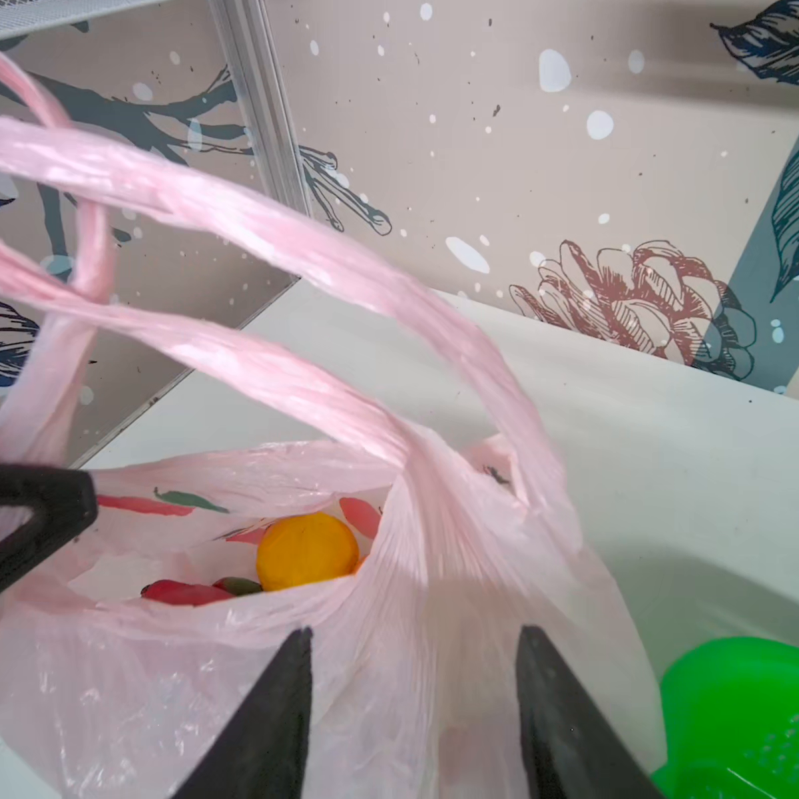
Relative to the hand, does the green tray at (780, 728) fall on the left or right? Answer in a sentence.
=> For alignment with the green tray at (780, 728), the direction of travel is right.
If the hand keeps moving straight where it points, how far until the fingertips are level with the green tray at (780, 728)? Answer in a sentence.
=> The fingertips would come level with the green tray at (780, 728) after a forward move of 77 millimeters.
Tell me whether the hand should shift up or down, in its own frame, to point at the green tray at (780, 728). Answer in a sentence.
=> For pointing at the green tray at (780, 728), the required vertical shift in the gripper frame is down.
